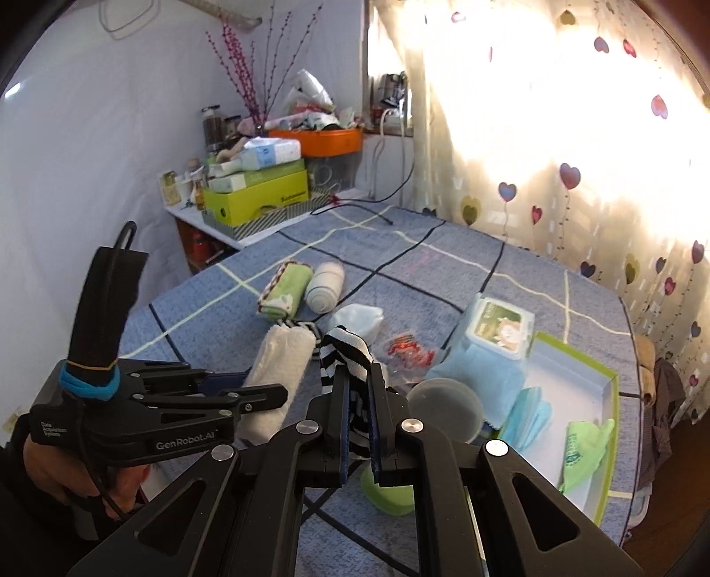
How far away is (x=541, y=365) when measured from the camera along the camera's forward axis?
297 millimetres

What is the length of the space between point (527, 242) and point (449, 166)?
27.6 cm

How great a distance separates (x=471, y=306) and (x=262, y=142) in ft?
2.038

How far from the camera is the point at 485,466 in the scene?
6.0 centimetres

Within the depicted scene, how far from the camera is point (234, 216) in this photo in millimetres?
603

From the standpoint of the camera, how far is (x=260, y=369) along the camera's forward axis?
0.662ft

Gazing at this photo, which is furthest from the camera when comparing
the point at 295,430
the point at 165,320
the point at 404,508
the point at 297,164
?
the point at 297,164

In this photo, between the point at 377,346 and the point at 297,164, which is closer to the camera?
the point at 377,346

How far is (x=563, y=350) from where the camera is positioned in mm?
284

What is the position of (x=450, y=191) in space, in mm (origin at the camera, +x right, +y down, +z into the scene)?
(250, -287, 635)

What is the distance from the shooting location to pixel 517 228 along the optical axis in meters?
0.562

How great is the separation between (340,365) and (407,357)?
0.604 feet

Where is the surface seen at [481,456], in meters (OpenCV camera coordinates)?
(0.037, 0.045, 0.065)

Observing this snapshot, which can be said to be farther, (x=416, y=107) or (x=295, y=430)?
(x=416, y=107)

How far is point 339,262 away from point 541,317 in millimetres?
365

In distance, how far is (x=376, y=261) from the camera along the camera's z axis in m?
0.484

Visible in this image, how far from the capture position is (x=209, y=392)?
0.587ft

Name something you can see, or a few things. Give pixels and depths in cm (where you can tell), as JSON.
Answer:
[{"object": "black-and-white striped sock", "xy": [344, 355], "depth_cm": 12.3}, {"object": "pale blue wet-wipe pack", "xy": [499, 331], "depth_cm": 25.5}, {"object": "green-rimmed white box", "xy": [610, 386]}]
